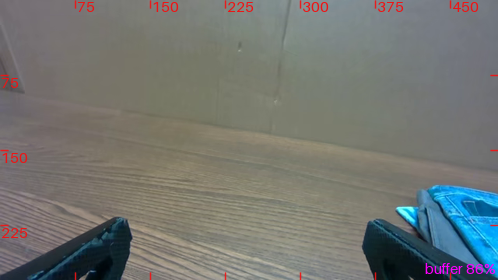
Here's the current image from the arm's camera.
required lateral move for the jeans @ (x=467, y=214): right
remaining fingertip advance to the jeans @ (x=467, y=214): 18 centimeters
